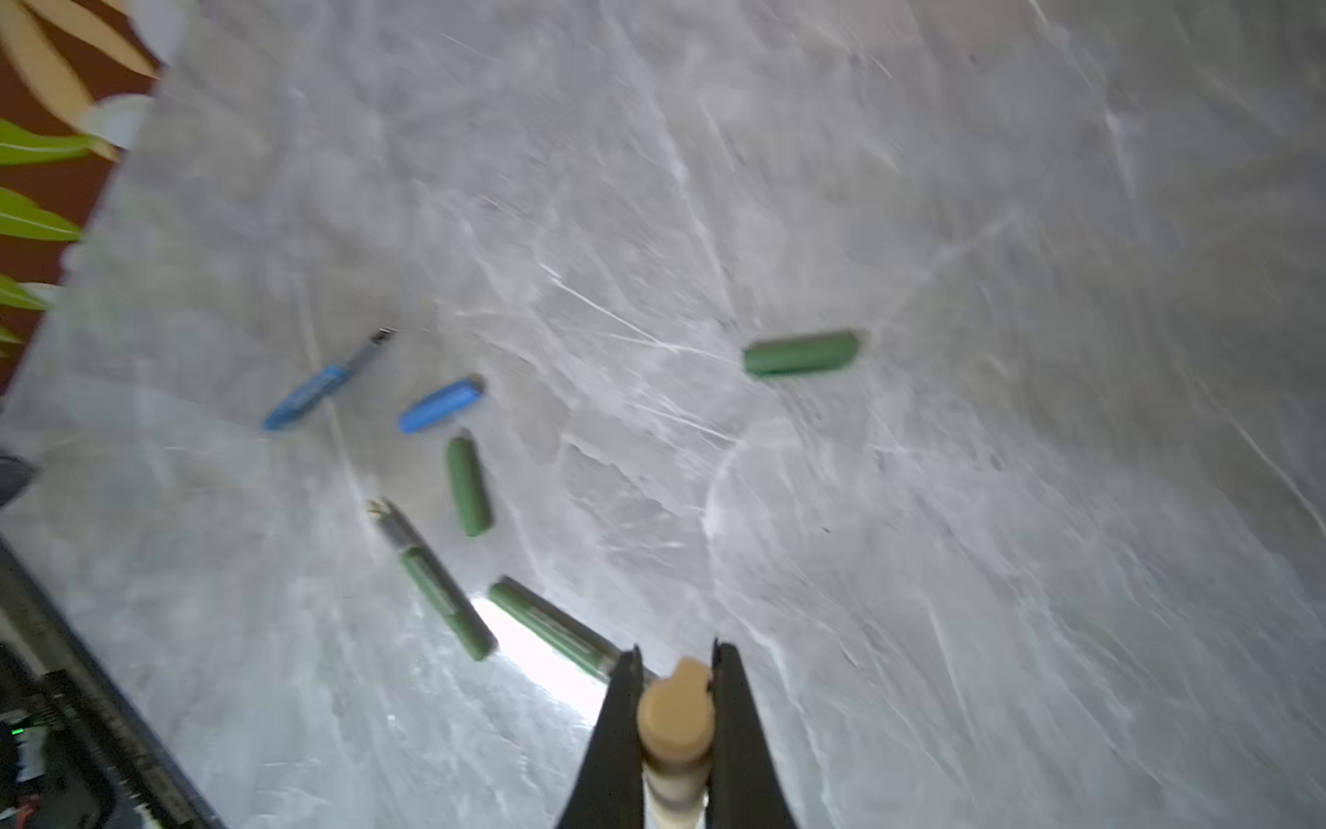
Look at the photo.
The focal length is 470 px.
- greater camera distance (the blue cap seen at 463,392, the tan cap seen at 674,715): blue cap
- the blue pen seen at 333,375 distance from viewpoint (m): 0.33
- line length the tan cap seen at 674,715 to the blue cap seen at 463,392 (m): 0.26
